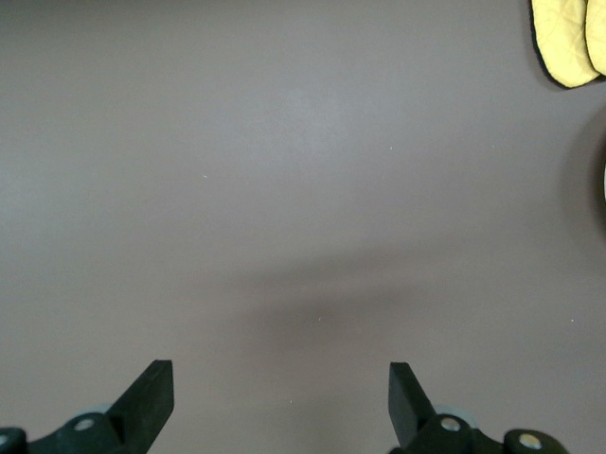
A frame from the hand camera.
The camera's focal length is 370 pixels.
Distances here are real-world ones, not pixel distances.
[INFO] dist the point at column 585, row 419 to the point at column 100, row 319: 0.793 m.
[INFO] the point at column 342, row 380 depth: 0.589 m.
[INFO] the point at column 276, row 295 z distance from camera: 0.574 m.
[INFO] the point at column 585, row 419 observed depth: 0.576 m.
